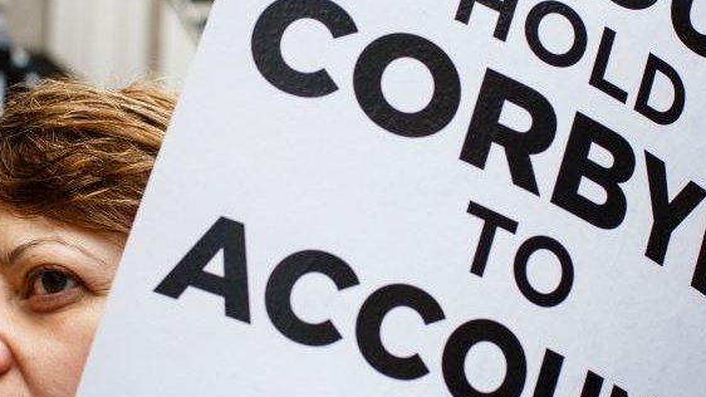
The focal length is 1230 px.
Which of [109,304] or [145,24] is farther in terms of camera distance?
[145,24]

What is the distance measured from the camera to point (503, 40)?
1363 mm

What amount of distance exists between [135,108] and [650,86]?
754 mm

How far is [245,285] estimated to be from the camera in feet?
4.17

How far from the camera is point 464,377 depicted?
51.5 inches

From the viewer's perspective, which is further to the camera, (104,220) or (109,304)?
(104,220)

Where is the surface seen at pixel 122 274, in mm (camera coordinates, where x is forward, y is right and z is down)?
(1243, -233, 77)

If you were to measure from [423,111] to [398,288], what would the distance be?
0.63 feet

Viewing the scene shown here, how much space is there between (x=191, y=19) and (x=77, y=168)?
19.5 meters

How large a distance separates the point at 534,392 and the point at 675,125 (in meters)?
0.37

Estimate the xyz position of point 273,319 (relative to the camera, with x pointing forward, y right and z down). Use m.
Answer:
(1.27, -0.08, 0.12)

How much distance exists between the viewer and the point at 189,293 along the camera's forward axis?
1.25 meters

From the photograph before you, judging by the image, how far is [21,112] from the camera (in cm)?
184

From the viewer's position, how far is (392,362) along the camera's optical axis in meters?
1.29

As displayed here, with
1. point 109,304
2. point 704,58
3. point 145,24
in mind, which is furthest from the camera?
point 145,24

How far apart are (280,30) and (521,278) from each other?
373 mm

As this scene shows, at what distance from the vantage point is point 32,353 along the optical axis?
1515 millimetres

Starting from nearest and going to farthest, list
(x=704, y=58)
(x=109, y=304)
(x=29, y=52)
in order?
(x=109, y=304) < (x=704, y=58) < (x=29, y=52)

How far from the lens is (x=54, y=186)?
1633mm

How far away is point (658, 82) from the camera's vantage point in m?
1.44

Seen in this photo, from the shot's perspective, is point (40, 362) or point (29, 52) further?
point (29, 52)

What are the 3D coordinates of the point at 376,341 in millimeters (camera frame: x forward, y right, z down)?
(1286, 24, 148)

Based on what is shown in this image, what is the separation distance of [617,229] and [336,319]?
13.9 inches
